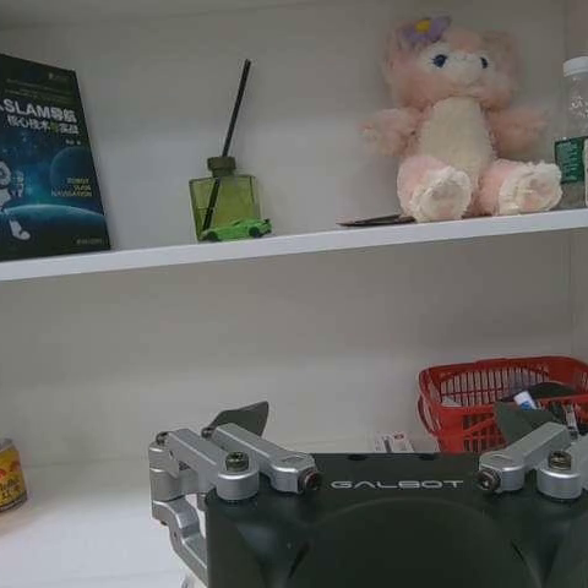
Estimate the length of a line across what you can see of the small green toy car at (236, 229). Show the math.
Real size ≈ 7.6 cm
Endpoints: (203, 233), (271, 226)
Apparent size = √((271 - 203)² + (233 - 226)²) = 68 px
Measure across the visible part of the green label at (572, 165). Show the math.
Real size ≈ 5.2 cm
Endpoints: (572, 139), (572, 183)
Apparent size = 183 - 139 = 44 px
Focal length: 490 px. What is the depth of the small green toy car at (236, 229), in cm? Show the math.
Distance from the camera = focal length · real size / apparent size = 490 · 7.6 / 68 = 54.8 cm
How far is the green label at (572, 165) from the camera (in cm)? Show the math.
Distance from the camera = focal length · real size / apparent size = 490 · 5.2 / 44 = 57.9 cm
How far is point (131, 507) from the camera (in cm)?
64.6
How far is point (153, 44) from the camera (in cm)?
68.2
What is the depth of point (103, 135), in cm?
70.3
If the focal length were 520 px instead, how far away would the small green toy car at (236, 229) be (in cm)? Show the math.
Distance from the camera = focal length · real size / apparent size = 520 · 7.6 / 68 = 58.1 cm
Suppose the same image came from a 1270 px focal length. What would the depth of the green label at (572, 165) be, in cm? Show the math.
Distance from the camera = focal length · real size / apparent size = 1270 · 5.2 / 44 = 150.1 cm
